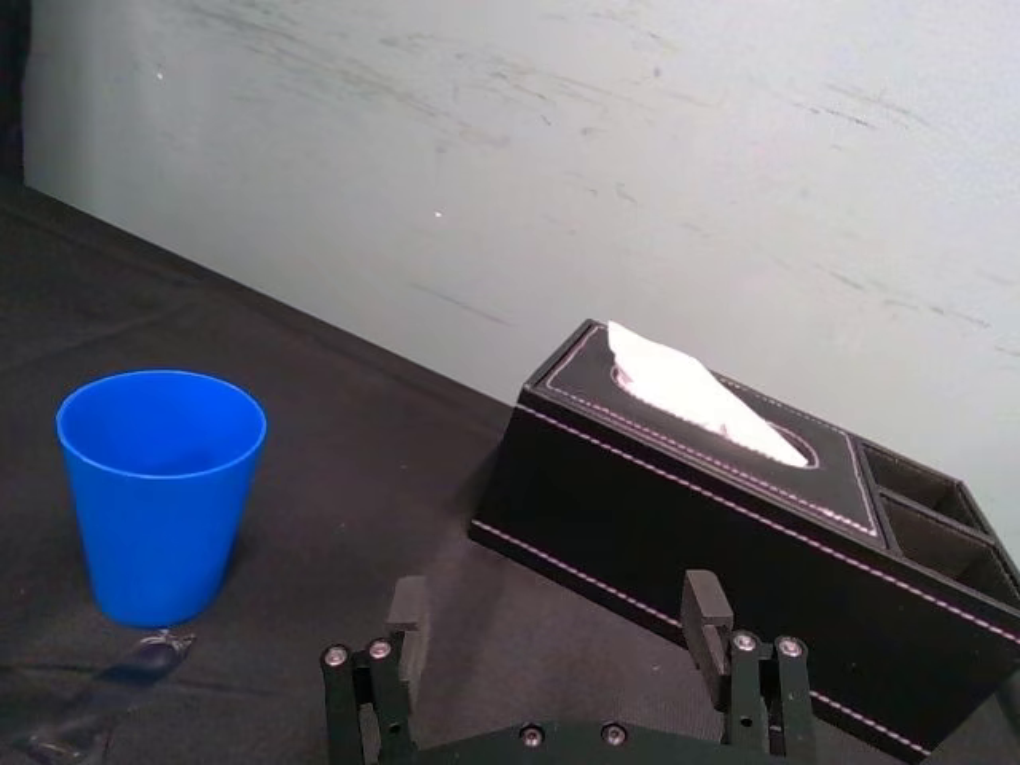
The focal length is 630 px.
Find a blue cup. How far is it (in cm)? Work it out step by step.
Pixel: (161, 445)
Endpoints: (149, 371), (202, 607)
Apparent size = sqrt((202 - 149)^2 + (607 - 371)^2) = 242 px
True size ≈ 9.3 cm
Depth = focal length * true size / apparent size = 630 * 9.3 / 242 = 24.2 cm
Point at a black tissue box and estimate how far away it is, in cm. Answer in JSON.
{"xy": [863, 553], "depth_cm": 26.1}
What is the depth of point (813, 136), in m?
0.56
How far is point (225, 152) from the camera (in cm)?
77.2
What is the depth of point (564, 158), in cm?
63.9
